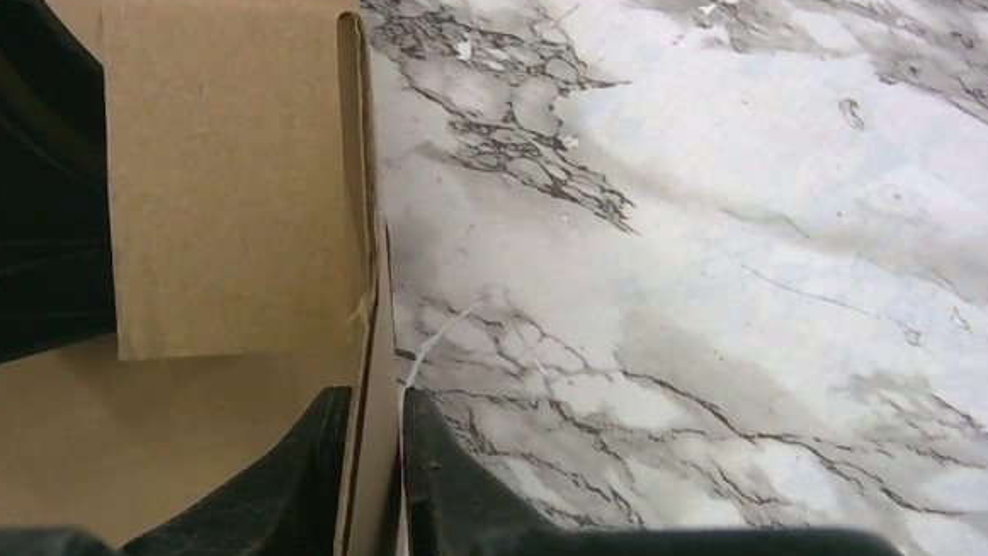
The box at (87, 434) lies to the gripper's left.
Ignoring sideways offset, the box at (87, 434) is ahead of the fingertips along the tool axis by 0.029 meters.
